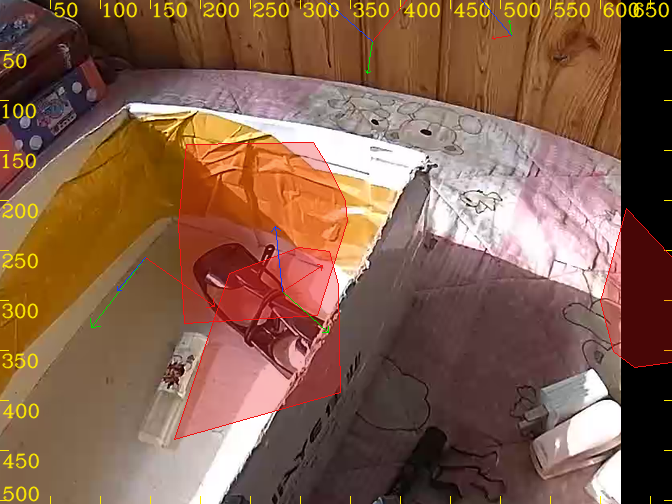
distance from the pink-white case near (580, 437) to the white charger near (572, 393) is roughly 2.9 cm
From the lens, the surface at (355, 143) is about 27.2 cm away.
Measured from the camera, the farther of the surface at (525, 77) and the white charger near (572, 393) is the surface at (525, 77).
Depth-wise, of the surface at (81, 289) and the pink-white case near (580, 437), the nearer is the pink-white case near (580, 437).
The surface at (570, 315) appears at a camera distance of 32.4 cm.
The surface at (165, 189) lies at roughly 39.7 cm from the camera.
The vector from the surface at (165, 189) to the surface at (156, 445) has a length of 21.0 cm.
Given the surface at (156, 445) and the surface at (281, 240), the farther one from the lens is the surface at (281, 240).
